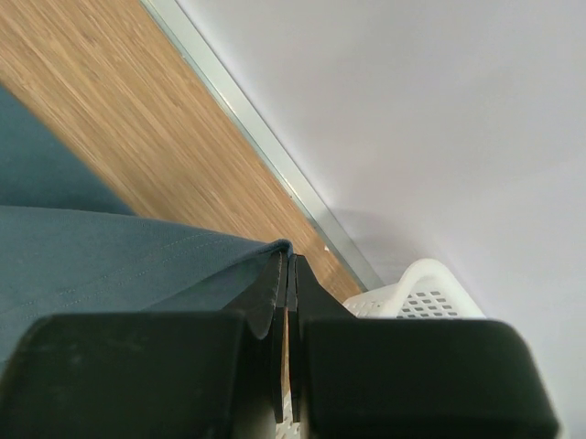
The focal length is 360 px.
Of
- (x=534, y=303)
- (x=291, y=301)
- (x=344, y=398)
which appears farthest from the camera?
(x=534, y=303)

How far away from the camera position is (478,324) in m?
0.035

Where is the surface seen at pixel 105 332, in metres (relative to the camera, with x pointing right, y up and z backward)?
(-0.018, -0.011, -0.034)

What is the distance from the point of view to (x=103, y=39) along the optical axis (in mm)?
263

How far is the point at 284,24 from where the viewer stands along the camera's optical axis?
0.251 meters

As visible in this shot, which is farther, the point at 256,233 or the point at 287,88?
the point at 256,233

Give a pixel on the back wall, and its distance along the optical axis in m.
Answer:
[412, 110], 0.233 m

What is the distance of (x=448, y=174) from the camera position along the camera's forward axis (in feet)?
0.820

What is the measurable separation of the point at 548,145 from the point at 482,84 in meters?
0.049

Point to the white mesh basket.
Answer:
(417, 293)

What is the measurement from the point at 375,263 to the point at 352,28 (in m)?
0.245

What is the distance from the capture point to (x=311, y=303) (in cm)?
9.1

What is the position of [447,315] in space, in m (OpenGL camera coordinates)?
(0.141, -0.090, -0.329)

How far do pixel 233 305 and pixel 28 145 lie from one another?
22.2 cm

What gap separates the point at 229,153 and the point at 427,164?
0.163 m

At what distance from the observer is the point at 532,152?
20.1 centimetres

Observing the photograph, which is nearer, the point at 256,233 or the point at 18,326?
the point at 18,326

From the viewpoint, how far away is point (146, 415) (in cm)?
2.9

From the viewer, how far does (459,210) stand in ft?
0.877
